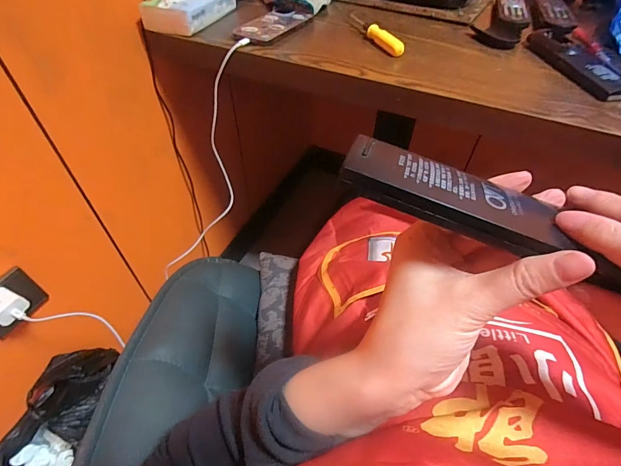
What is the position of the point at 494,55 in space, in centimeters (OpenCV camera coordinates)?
(27.1, -26.1, 51.6)

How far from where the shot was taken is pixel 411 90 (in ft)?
1.495

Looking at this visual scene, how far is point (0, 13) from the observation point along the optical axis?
1.287ft

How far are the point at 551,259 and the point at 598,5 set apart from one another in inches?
32.02

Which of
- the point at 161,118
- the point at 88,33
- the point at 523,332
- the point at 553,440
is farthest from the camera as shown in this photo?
the point at 161,118

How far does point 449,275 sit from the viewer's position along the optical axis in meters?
0.172

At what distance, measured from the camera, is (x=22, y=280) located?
0.520 m

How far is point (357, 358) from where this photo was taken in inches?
7.35

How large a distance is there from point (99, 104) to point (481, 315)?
615mm

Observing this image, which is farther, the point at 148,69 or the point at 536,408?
the point at 148,69

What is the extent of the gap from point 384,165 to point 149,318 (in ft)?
1.083

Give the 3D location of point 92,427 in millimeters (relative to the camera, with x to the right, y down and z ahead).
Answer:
(-179, 160, 285)

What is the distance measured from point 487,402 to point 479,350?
0.196 ft

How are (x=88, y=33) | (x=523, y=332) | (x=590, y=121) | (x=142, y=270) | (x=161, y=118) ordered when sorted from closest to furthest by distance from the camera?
1. (x=523, y=332)
2. (x=590, y=121)
3. (x=88, y=33)
4. (x=161, y=118)
5. (x=142, y=270)

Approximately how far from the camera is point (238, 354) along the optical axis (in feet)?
1.470

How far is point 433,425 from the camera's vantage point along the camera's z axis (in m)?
0.198

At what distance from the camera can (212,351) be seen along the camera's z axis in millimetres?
417

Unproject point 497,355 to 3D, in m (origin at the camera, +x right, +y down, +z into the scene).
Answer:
(0.142, 0.093, 0.263)

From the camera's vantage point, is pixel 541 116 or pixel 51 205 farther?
pixel 51 205

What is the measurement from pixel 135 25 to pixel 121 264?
419 mm

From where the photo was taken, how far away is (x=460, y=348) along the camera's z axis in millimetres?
163

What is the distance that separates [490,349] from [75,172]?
61.1 centimetres

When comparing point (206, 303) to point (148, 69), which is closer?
point (206, 303)
